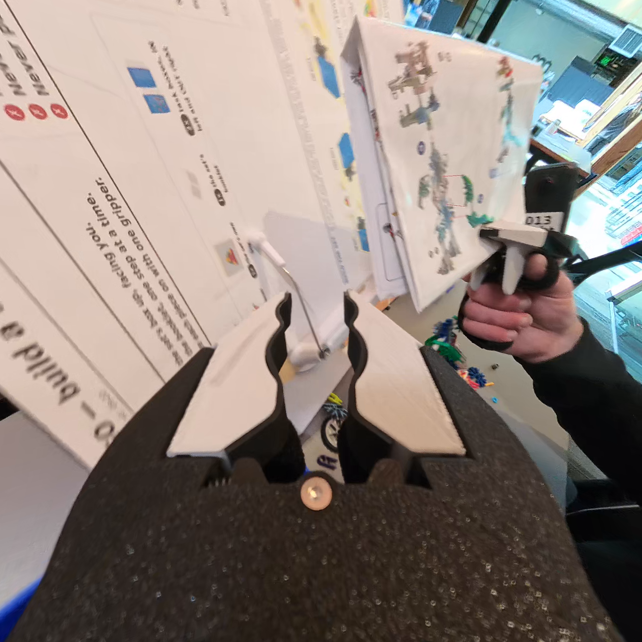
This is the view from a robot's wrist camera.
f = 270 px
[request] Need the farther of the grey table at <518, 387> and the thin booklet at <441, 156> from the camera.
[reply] The grey table.
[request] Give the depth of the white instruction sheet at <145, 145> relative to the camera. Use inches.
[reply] Approx. 5 in.
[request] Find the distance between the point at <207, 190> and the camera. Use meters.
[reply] Approx. 0.15 m.
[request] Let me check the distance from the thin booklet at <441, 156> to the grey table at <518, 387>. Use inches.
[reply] Approx. 20 in.
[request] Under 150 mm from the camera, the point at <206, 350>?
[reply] Yes.
